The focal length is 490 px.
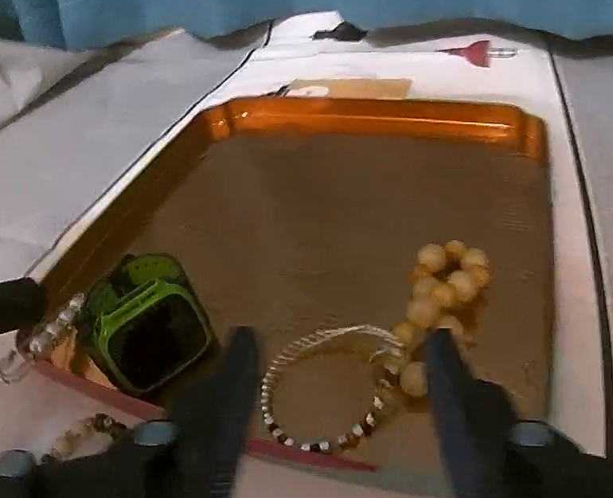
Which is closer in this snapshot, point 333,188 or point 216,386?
point 216,386

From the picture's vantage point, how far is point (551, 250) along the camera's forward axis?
20.1 centimetres

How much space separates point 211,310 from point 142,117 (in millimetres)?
287

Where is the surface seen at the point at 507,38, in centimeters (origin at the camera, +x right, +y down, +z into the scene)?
(20.4, -21.3, 43.7)

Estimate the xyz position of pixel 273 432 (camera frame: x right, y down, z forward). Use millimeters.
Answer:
(-13, 68, 174)

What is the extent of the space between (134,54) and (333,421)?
62.4 centimetres

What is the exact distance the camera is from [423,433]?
158 millimetres

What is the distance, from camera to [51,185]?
37.6cm

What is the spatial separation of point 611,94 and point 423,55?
0.184 m

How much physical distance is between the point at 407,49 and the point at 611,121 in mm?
233

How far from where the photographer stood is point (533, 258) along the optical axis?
0.210 m

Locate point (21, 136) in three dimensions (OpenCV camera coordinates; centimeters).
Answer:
(-33.8, -12.4, 49.5)

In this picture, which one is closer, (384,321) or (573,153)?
(384,321)

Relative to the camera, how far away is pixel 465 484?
0.077 metres

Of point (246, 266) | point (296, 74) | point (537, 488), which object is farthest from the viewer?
point (296, 74)

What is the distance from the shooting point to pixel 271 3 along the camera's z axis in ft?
1.713

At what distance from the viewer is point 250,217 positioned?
0.929ft

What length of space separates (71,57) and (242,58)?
0.884 feet

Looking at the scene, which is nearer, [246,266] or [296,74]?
[246,266]

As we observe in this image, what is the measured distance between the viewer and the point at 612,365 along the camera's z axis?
159 mm

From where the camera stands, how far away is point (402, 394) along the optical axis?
173 millimetres

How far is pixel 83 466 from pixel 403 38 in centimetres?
50.0

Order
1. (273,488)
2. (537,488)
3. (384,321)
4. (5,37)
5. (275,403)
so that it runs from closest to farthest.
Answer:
(537,488)
(273,488)
(275,403)
(384,321)
(5,37)
